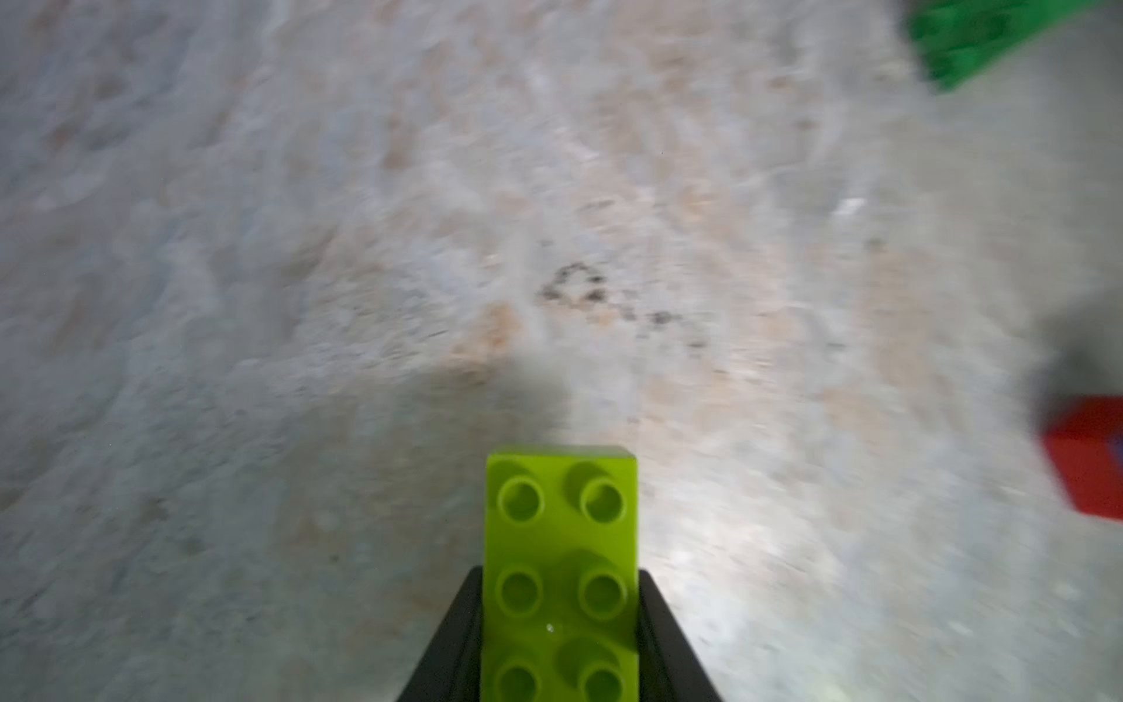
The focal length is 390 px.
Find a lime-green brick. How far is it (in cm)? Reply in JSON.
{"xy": [559, 522], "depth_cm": 7.9}
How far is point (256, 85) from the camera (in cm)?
11.6
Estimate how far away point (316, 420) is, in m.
0.111
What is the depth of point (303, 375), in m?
0.111
